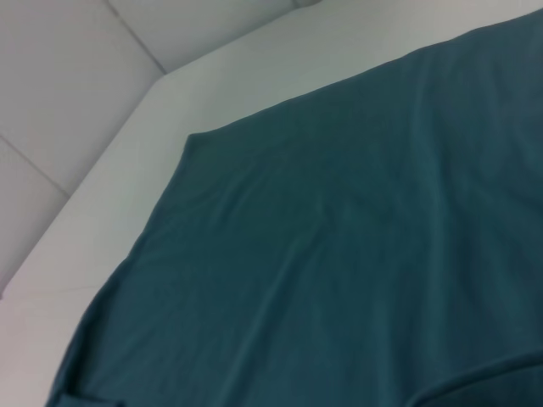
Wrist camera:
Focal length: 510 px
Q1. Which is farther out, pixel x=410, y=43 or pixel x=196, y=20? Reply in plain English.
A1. Comparing pixel x=410, y=43 with pixel x=196, y=20, the object at greater depth is pixel x=196, y=20.

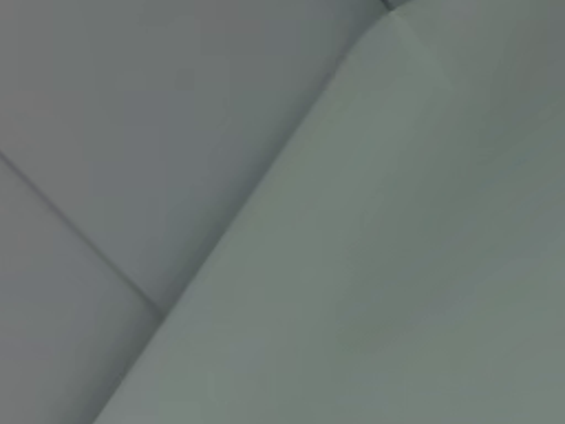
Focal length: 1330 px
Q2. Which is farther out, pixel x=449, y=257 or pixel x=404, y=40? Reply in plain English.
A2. Comparing pixel x=449, y=257 with pixel x=404, y=40, the object at greater depth is pixel x=404, y=40.

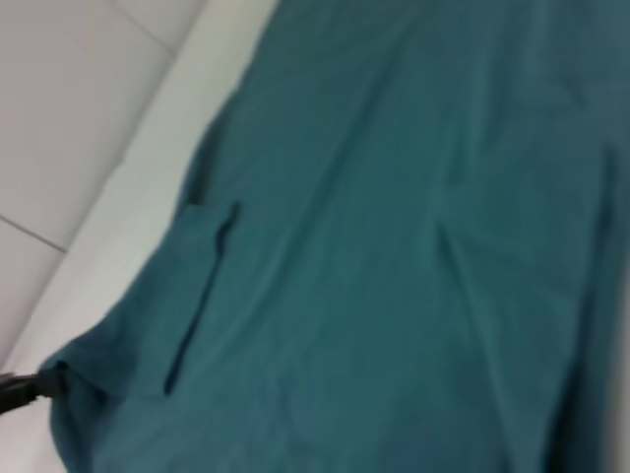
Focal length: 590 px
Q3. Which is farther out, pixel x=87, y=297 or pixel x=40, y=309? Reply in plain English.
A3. Comparing pixel x=87, y=297 with pixel x=40, y=309, the object at greater depth is pixel x=40, y=309.

